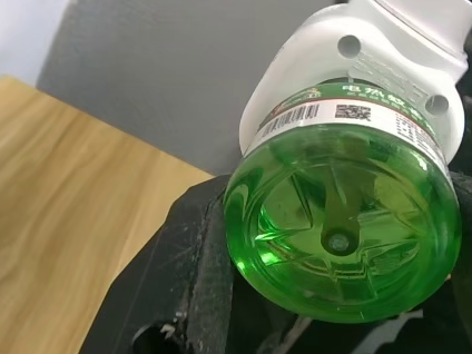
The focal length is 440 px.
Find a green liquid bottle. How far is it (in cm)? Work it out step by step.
Position in the image: (342, 214)
Endpoints: (342, 84), (342, 322)
Apparent size = 322 − 84 = 238 px
True size ≈ 5.0 cm
Distance = focal length × true size / apparent size = 440 × 5.0 / 238 = 9.2 cm
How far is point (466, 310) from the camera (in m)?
0.083
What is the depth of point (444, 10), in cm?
11.4
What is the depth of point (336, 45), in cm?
10.8
